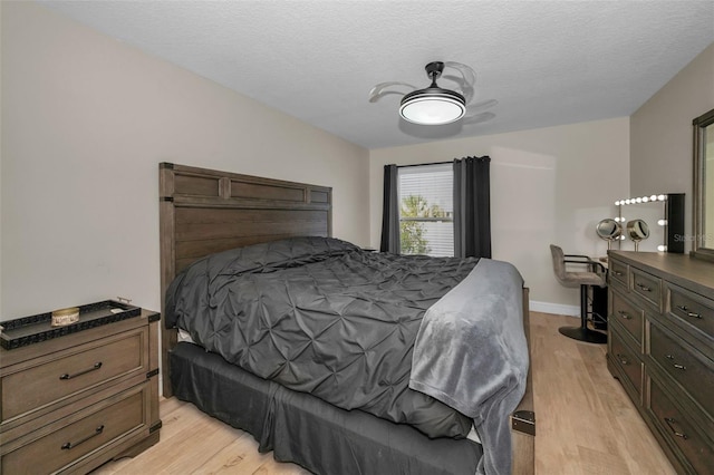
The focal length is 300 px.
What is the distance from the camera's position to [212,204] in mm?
2545

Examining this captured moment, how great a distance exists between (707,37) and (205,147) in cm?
368

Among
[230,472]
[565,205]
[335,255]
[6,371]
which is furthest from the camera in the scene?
[565,205]

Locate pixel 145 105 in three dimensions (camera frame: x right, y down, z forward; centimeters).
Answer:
(-150, -94, 216)

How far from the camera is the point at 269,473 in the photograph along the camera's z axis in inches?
59.3

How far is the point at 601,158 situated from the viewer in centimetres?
371

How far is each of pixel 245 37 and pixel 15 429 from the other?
2310 mm

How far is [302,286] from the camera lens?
6.26 ft

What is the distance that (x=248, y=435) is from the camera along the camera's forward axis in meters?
1.80

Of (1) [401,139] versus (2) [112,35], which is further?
(1) [401,139]

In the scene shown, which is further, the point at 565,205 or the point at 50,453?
the point at 565,205

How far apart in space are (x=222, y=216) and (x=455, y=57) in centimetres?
225

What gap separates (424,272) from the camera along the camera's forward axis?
2.36 metres

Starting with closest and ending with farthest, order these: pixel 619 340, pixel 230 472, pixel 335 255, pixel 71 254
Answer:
pixel 230 472 < pixel 71 254 < pixel 619 340 < pixel 335 255

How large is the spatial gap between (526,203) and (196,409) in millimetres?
4265

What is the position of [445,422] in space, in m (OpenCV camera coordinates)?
(0.35, 0.72, 1.19)

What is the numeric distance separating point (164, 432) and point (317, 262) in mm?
1570

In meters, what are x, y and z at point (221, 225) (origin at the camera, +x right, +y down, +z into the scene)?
(-1.17, -0.10, 2.64)

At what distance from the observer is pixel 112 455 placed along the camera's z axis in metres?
1.52

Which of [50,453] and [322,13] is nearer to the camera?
[50,453]

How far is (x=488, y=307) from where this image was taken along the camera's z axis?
1.42 metres

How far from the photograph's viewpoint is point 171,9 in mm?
1738

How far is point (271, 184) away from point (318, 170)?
3.02 feet
